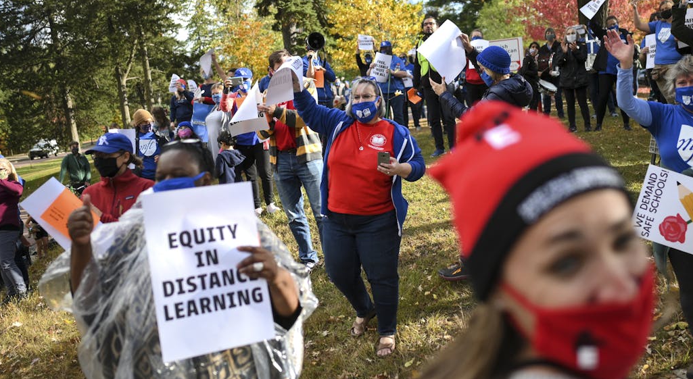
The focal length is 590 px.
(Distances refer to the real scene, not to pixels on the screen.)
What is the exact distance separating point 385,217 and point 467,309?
1.35 metres

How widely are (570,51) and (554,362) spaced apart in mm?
13317

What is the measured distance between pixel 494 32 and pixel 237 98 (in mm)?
35919

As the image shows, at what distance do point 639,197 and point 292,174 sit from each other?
4.32 m

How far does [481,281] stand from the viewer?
118cm

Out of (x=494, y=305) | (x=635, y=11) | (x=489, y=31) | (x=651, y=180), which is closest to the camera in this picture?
(x=494, y=305)

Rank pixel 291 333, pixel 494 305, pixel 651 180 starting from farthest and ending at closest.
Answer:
pixel 651 180 → pixel 291 333 → pixel 494 305

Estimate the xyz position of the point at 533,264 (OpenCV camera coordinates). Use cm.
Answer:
(35, 14, 108)

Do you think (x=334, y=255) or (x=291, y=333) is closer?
(x=291, y=333)

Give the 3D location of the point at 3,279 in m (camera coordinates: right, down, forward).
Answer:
(-5.06, 1.33, 9.08)

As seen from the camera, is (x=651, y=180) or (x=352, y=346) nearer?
(x=651, y=180)

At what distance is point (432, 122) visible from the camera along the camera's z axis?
1218cm

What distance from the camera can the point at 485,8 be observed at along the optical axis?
45.6m

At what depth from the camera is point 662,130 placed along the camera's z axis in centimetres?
389

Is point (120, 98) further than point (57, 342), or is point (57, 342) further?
point (120, 98)

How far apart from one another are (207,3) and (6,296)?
30397 millimetres

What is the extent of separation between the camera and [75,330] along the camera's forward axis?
667 cm

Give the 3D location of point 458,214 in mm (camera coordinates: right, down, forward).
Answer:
(239, 53, 1248)

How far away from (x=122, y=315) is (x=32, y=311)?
19.4 feet

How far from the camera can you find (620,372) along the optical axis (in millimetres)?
1096

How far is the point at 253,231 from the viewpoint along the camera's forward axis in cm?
260

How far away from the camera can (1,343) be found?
6.69m

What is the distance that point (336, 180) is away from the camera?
190 inches
